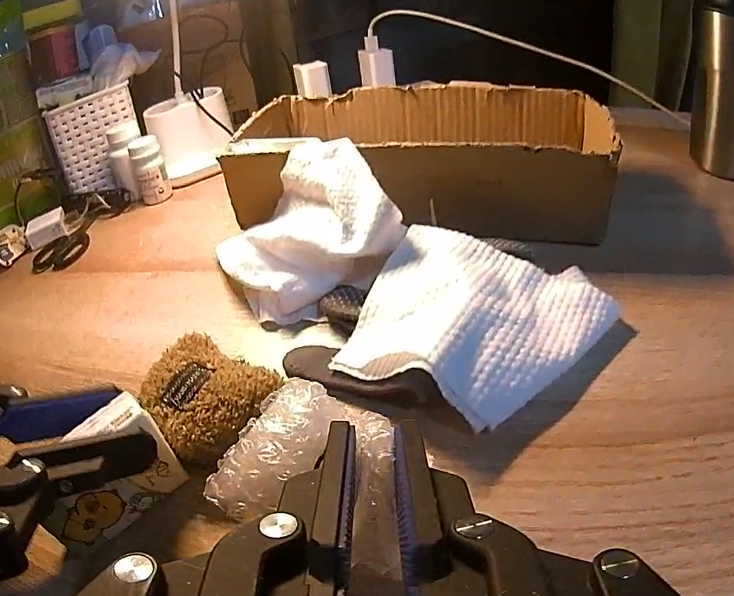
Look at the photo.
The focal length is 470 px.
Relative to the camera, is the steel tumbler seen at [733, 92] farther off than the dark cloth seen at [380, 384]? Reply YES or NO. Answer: YES
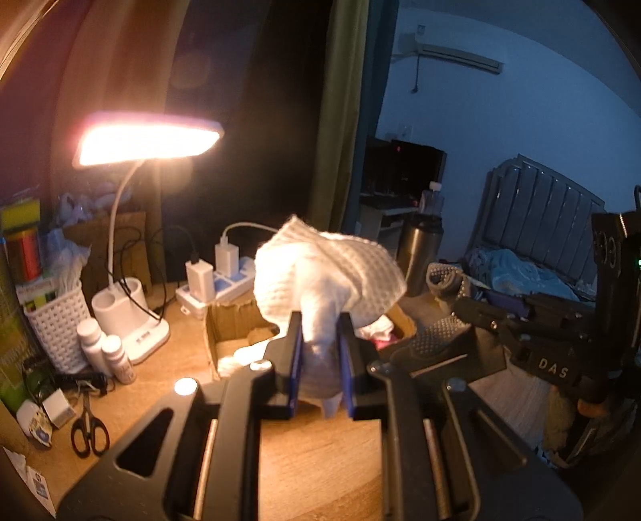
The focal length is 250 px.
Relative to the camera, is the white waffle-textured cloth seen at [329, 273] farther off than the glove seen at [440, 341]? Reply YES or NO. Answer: NO
